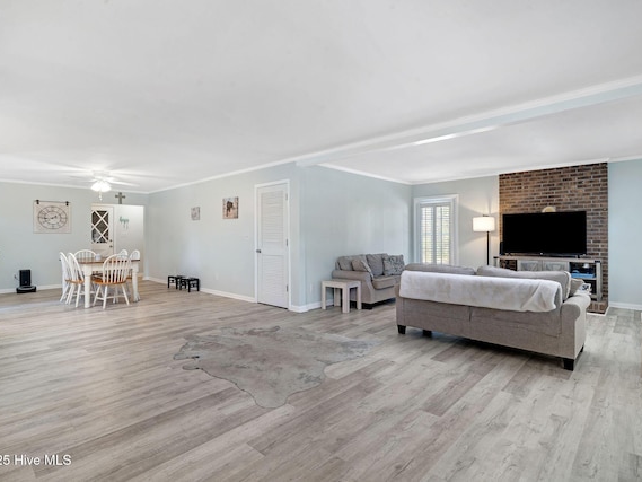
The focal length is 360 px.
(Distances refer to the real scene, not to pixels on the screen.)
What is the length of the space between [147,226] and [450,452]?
946 centimetres

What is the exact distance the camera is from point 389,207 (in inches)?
298

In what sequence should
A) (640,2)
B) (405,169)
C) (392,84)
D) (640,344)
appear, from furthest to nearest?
(405,169), (640,344), (392,84), (640,2)

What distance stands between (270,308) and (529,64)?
4.73 m

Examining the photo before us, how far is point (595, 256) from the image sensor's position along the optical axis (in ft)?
18.7

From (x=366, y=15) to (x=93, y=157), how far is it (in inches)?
201

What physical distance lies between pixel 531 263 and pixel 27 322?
7801mm

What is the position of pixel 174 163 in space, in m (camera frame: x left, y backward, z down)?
(2.38, -5.88, -1.27)

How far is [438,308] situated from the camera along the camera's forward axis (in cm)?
389

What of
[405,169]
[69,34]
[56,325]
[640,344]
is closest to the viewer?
[69,34]

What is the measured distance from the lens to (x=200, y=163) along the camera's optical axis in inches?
232

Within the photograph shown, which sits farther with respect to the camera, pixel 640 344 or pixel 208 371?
pixel 640 344

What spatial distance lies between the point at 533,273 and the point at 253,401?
277 centimetres

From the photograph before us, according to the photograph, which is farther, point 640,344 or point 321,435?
point 640,344

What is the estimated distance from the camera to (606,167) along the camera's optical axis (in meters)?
5.61

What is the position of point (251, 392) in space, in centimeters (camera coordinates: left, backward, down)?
(53, -273, 115)

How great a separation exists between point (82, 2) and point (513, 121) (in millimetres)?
3352

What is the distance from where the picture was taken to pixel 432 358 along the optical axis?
11.2 ft

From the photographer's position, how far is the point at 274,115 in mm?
3565

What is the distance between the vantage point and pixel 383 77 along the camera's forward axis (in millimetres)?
2681

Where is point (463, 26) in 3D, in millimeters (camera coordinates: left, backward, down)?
(-820, -2039, -1235)

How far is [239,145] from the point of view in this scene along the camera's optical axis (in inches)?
186

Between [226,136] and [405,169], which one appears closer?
[226,136]
